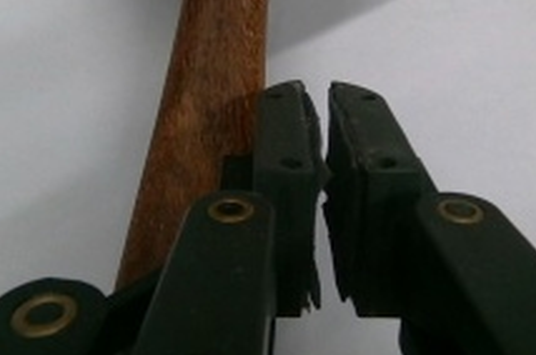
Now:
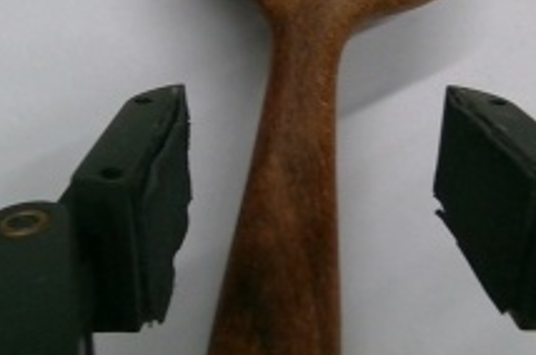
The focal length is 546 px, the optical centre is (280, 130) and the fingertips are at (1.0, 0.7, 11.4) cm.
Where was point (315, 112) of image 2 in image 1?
[238, 43]
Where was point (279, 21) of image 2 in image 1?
out of view
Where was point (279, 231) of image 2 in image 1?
[190, 186]
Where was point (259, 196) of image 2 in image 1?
[168, 144]
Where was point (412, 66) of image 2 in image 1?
out of view
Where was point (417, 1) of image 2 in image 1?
out of view
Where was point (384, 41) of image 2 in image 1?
out of view
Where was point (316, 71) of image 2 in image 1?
out of view
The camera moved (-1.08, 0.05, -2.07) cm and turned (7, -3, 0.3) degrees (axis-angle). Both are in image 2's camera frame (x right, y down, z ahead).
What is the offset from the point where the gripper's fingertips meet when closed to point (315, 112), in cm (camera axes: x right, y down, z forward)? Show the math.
In image 1: (238, 43)
Lens distortion: small
Corrected for the turn = (238, 43) rotated by (-7, 3, -0.3) degrees = (267, 111)
Parallax in x = 267 − 315 = -48 px
Pixels from centre = 267 − 280 = -13 px
Depth = (focal length × move right − pixels from centre × move ahead) ÷ parallax = (546 × (-1.08) − (-13) × (-2.07)) ÷ (-48) = (-589.68 − 26.91) ÷ (-48) = -616.59 ÷ (-48) = 12.8 cm
Right of the camera = (x − centre x) × depth ÷ focal length = (315 − 280) × 12.8 ÷ 546 = 0.8 cm
Down from the camera = (y − centre y) × depth ÷ focal length = (112 − 130) × 12.8 ÷ 546 = -0.4 cm
From the fingertips = (right, down, depth) − fingertips = (0.8, -0.4, 12.8) − (1.0, 0.7, 11.4) = (-0.2, -1.1, 1.4) cm
Would closing now pinch that exact spot? no
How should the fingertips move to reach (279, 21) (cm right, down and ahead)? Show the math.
In image 1: out of view, so can't triangulate
Depth by eye ≈ 13.1 cm
Right of the camera = (x − centre x) × depth ÷ focal length = (279 − 280) × 13.1 ÷ 546 = 0.0 cm
Down from the camera = (y − centre y) × depth ÷ focal length = (21 − 130) × 13.1 ÷ 546 = -2.6 cm
From the fingertips = (right, down, depth) − fingertips = (0.0, -2.6, 13.1) − (1.0, 0.7, 11.4) = (-1.0, -3.3, 1.7) cm
Would closing now pinch that exact spot? no
